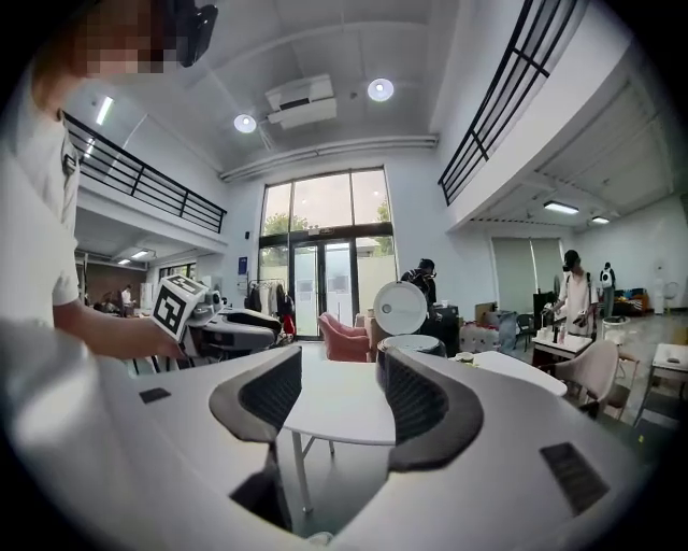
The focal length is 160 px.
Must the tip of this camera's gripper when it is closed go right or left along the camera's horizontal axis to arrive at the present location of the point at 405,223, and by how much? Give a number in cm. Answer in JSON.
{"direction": "right", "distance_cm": 135.8}

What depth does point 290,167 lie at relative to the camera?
4.02 meters

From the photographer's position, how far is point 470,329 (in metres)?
2.26

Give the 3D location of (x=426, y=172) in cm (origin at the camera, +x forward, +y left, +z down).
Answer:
(342.9, -201.9, -242.8)

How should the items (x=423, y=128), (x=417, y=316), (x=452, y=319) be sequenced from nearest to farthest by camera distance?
(x=417, y=316) < (x=452, y=319) < (x=423, y=128)

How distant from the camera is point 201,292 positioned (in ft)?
0.67

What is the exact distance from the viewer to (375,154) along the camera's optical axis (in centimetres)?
371.5

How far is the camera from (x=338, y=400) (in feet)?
1.74

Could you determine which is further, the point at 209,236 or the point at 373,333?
the point at 209,236

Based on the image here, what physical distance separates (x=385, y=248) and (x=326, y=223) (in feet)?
5.13

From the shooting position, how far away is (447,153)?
110.33 inches

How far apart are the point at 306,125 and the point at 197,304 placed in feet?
17.22

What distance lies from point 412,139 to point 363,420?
4.88 metres

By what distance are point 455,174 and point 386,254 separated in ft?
7.49

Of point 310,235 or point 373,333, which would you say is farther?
point 310,235

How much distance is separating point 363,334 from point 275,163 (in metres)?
4.71

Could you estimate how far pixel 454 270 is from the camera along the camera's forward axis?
306.6 cm

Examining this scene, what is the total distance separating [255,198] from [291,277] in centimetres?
256.7

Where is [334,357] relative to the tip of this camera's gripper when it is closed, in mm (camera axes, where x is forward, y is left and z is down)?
(1822, 112, 1045)

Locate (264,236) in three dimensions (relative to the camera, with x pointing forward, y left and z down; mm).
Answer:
(4157, 2163, -956)

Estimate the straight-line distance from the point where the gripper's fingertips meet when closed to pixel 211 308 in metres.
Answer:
0.23

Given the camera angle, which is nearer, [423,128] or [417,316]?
[417,316]

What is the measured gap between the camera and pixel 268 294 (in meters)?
3.36

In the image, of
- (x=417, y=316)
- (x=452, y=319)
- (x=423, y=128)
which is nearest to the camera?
(x=417, y=316)

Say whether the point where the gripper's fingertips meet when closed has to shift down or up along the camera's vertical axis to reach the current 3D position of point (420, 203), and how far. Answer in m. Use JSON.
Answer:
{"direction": "up", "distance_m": 1.582}

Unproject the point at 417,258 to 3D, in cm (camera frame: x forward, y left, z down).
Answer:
(324.2, -153.3, -26.0)

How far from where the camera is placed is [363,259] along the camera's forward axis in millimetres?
3703
